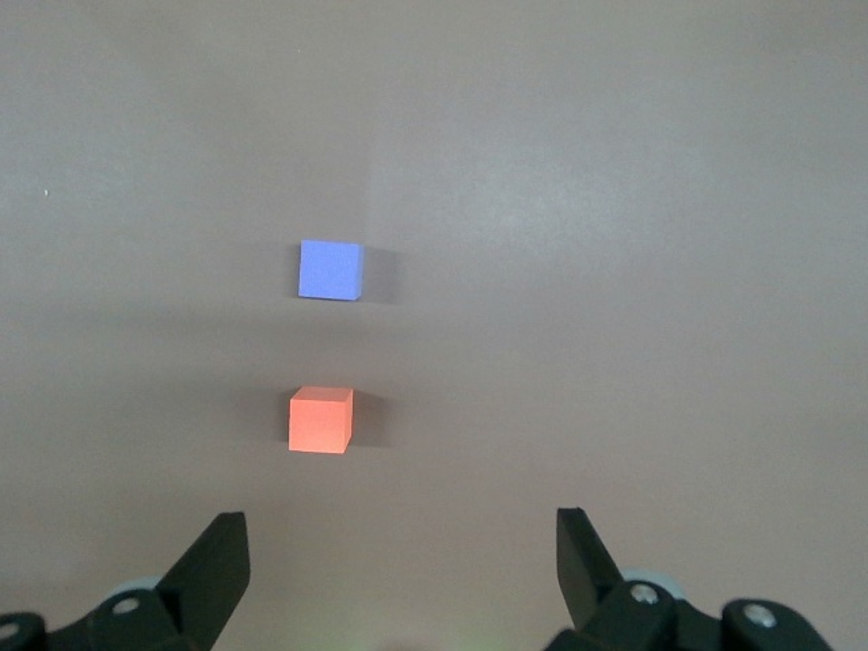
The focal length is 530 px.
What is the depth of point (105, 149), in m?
0.600
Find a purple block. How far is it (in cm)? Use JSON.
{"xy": [330, 267], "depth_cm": 55.7}
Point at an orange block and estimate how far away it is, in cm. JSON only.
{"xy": [320, 418], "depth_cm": 58.5}
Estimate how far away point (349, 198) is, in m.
0.610
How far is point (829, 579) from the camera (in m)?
0.687
